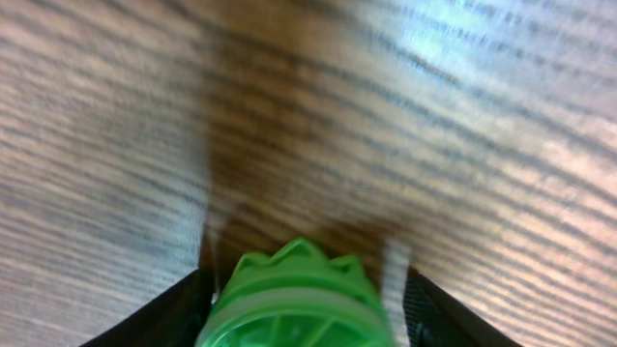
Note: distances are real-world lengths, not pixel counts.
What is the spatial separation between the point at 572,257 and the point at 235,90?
0.105 m

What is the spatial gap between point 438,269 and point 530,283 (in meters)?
0.029

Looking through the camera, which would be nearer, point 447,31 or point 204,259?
point 447,31

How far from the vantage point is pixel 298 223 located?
0.088 m

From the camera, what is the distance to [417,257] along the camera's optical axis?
0.091 metres

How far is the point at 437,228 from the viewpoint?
0.286ft

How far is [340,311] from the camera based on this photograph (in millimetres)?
76

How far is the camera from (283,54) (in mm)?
72

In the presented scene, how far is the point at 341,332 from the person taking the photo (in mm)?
76

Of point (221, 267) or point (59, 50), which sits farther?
point (221, 267)

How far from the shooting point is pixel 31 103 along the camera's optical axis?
0.077m

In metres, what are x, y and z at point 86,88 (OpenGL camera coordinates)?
(-0.054, 0.021, -0.075)

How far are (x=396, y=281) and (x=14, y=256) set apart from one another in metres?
0.114

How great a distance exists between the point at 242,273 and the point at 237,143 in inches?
1.40

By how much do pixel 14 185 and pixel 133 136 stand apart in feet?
0.125

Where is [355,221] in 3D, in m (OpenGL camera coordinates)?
(0.013, -0.013, -0.087)

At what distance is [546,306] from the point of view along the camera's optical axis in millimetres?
97

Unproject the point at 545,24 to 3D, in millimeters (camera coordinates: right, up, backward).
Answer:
(52, 33, -68)

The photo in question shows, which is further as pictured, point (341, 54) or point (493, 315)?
point (493, 315)

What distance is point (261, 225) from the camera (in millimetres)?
88

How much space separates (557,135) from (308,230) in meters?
0.068
